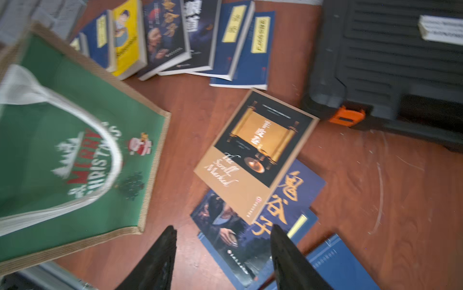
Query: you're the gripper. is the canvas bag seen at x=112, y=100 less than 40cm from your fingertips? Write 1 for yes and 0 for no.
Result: 1
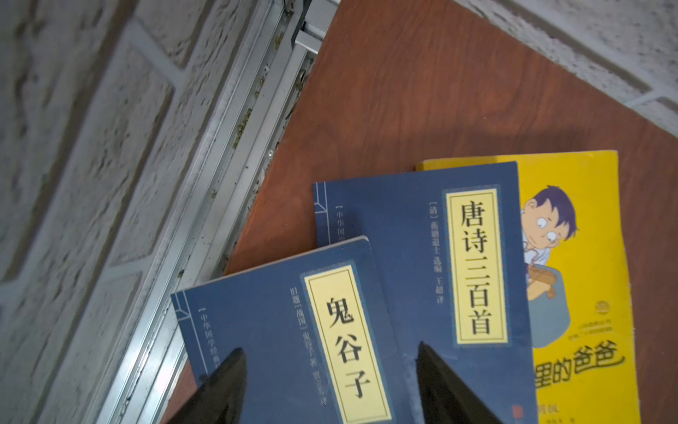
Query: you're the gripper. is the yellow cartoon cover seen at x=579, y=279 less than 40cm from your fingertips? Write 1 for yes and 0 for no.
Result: 1
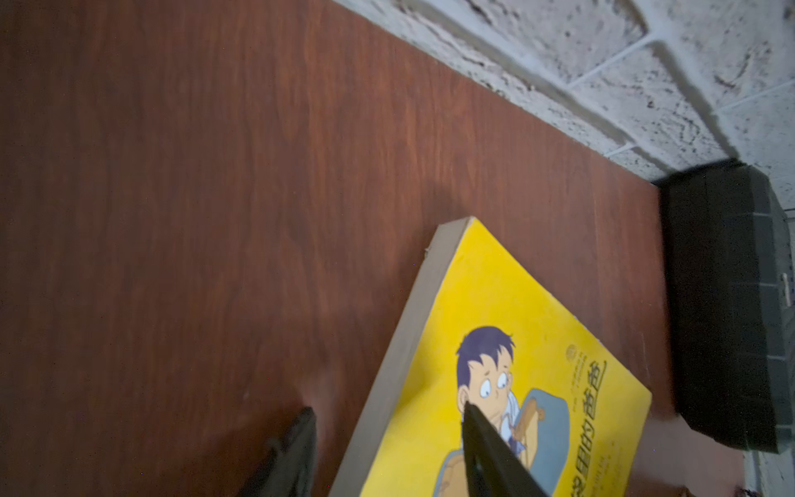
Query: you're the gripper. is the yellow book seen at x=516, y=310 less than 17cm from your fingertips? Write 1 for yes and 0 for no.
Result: 1
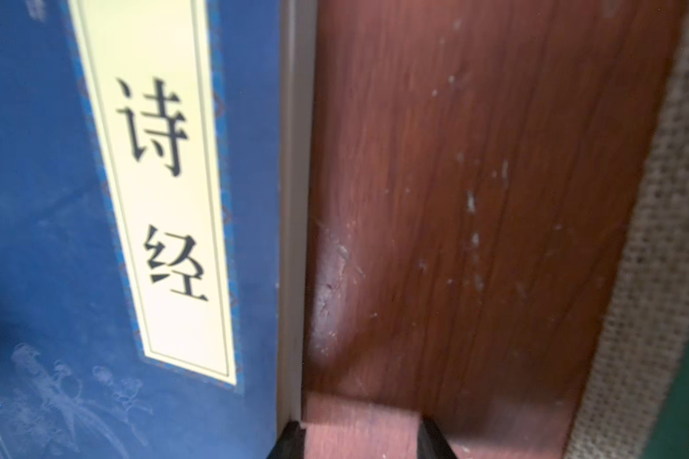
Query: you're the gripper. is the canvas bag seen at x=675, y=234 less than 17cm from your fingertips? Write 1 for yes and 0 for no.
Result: 1
